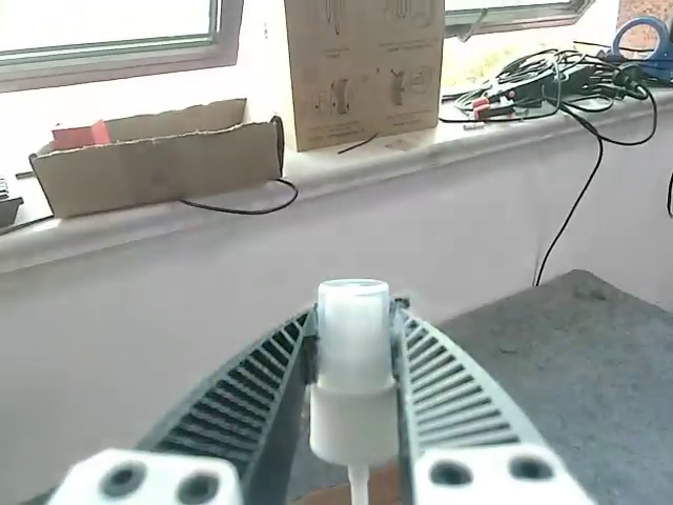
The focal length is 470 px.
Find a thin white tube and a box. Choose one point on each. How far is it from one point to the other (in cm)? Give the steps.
Thin white tube: at (359, 472), depth: about 13.5 cm
Box: at (197, 152), depth: about 38.0 cm
Difference across the image: about 18.4 cm
Depth difference = 38.0 - 13.5 = 24.5 cm
Distance = sqrt(difference across the image^2 + depth difference^2) = sqrt(18.4^2 + 24.5^2) = 30.6 cm
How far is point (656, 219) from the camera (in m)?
0.845
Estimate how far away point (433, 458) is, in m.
0.077
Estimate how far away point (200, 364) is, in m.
0.503
